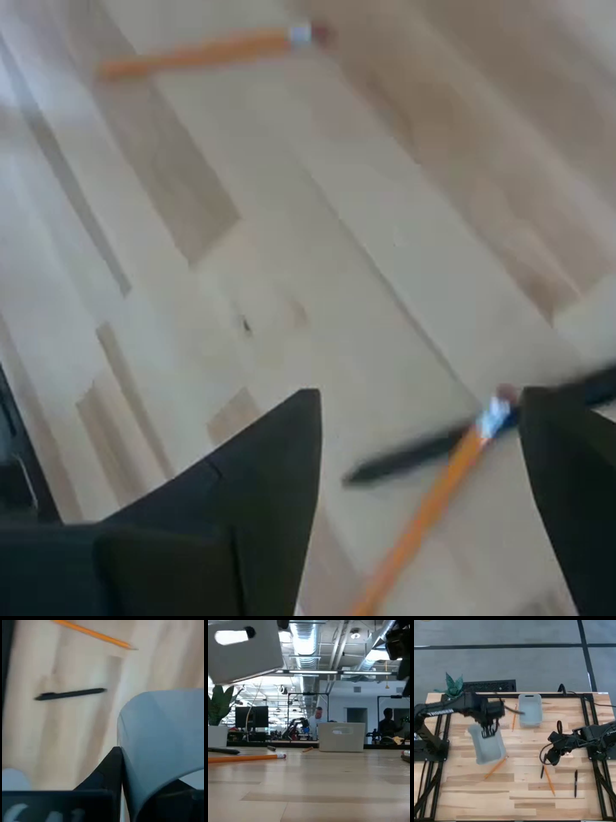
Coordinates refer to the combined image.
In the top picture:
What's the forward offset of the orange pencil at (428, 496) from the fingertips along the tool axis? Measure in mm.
93 mm
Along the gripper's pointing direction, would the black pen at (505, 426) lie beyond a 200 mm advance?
no
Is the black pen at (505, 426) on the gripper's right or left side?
right
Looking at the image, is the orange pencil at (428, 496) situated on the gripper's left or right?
right
